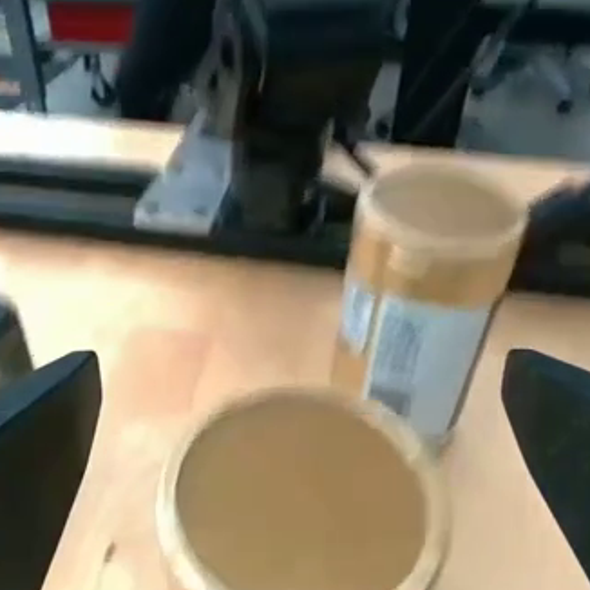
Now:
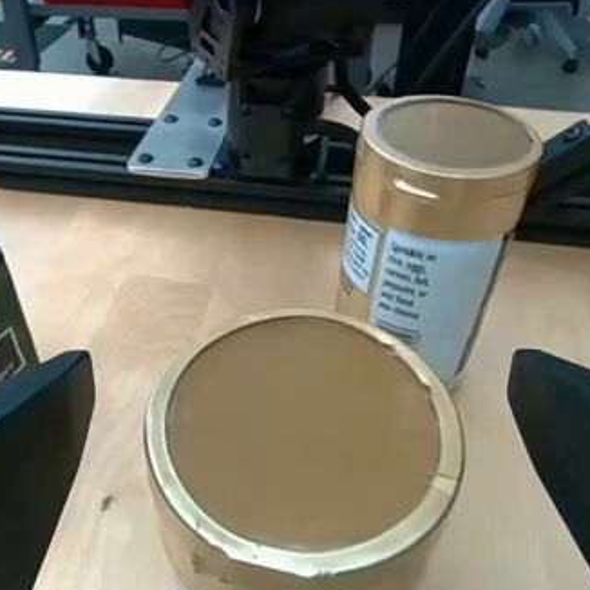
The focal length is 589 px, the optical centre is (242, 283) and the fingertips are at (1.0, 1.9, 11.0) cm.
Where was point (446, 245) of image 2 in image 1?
[437, 310]
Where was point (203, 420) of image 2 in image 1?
[211, 489]
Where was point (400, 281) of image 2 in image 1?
[394, 343]
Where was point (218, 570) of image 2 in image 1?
out of view
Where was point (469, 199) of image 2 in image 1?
[459, 268]
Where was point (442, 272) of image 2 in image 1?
[433, 336]
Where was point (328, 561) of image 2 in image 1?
out of view
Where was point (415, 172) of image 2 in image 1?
[408, 242]
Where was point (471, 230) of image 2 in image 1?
[461, 297]
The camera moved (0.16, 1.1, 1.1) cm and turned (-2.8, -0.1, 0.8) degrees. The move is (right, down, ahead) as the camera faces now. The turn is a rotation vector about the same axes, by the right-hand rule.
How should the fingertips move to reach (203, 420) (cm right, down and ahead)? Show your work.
In image 1: (211, 489)
Lens distortion: small
Corrected for the turn = (211, 489) rotated by (2.8, 0.1, -0.8) degrees = (215, 458)
Shift in y = 458 - 420 = 38 px
Pixels from centre = 458 - 283 = 175 px
Depth = (focal length * move down - pixels from centre * move ahead) / shift = (589 * 1.1 - 175 * 1.1) / 38 = (647.9 - 192.5) / 38 = 455.4 / 38 = 12.0 cm
Right of the camera = (x - centre x) * depth / focal length = (203 - 242) * 12.0 / 589 = -0.8 cm
Down from the camera = (y - centre y) * depth / focal length = (420 - 283) * 12.0 / 589 = 2.8 cm
Offset = (right, down, depth) - fingertips = (-0.8, 2.8, 12.0) - (1.0, 1.9, 11.0) = (-1.8, 0.9, 1.0) cm
Between the fingers? maybe
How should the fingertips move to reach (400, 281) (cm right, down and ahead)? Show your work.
In image 1: (394, 343)
Lens distortion: small
Corrected for the turn = (394, 343) rotated by (2.8, 0.1, -0.8) degrees = (395, 312)
Shift in y = 312 - 281 = 31 px
Pixels from centre = 312 - 283 = 29 px
Depth = (focal length * move down - pixels from centre * move ahead) / shift = (589 * 1.1 - 29 * 1.1) / 31 = (647.9 - 31.9) / 31 = 616 / 31 = 19.9 cm
Right of the camera = (x - centre x) * depth / focal length = (400 - 242) * 19.9 / 589 = 5.3 cm
Down from the camera = (y - centre y) * depth / focal length = (281 - 283) * 19.9 / 589 = -0.1 cm
Offset = (right, down, depth) - fingertips = (5.3, -0.1, 19.9) - (1.0, 1.9, 11.0) = (4.3, -2.0, 8.9) cm
Between the fingers? no
